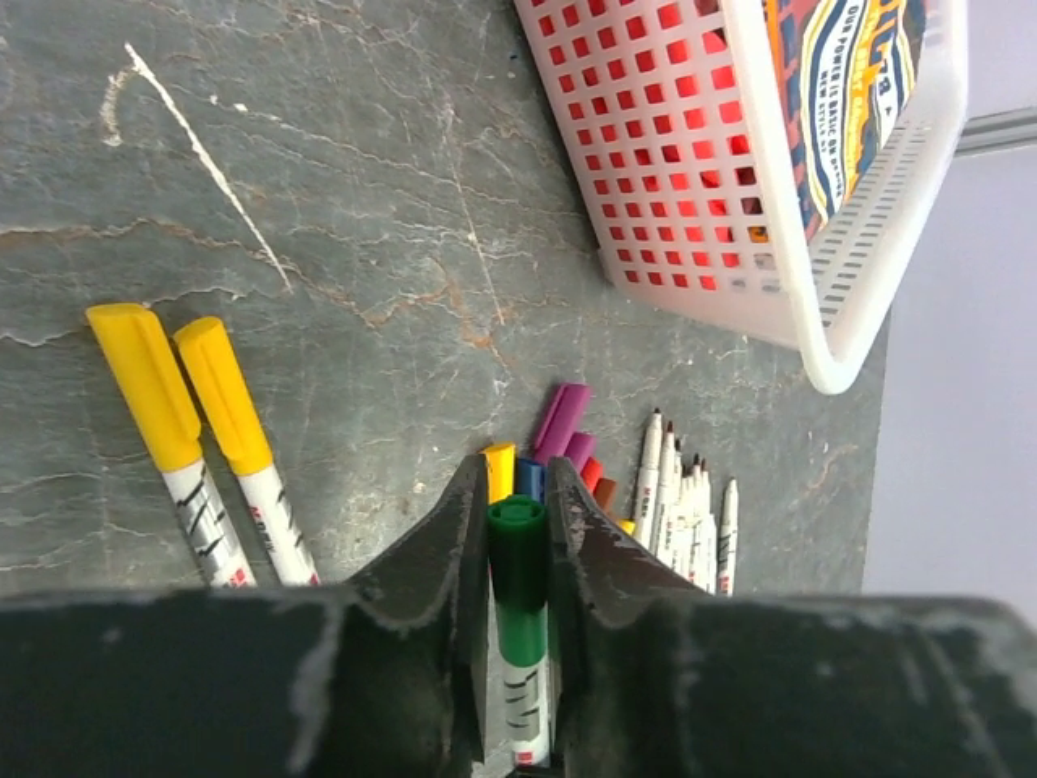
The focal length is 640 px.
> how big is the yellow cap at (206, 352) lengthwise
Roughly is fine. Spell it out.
Forty-two millimetres.
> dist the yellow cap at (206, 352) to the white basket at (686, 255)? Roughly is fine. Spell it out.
One hundred seventy-one millimetres.
